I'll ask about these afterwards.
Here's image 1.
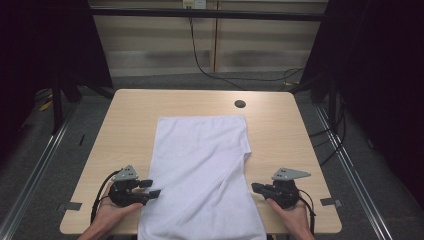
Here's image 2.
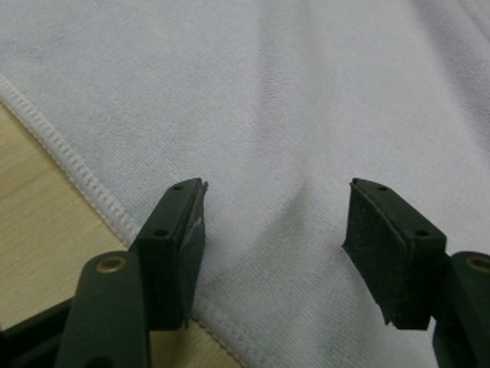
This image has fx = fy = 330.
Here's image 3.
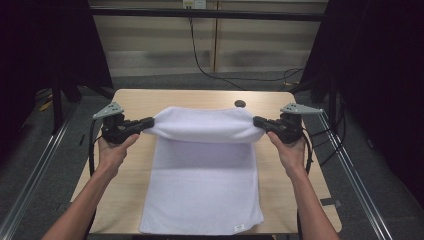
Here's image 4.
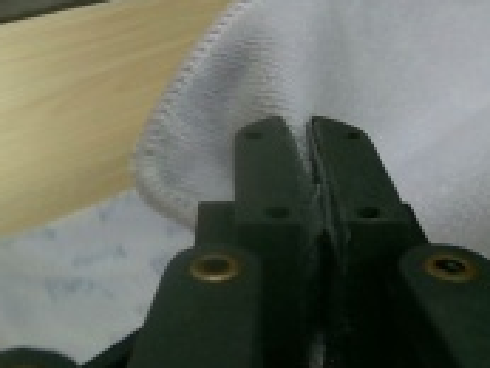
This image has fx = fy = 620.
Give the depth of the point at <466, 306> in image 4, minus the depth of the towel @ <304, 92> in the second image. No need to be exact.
-0.11 m

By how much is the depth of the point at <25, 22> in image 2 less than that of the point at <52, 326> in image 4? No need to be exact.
0.13 m

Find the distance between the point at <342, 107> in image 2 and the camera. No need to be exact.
0.18 m

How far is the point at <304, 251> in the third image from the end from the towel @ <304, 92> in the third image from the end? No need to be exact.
0.09 m

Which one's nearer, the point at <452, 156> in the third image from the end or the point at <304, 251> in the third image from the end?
The point at <304, 251> in the third image from the end

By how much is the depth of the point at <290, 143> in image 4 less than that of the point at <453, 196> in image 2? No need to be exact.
0.06 m

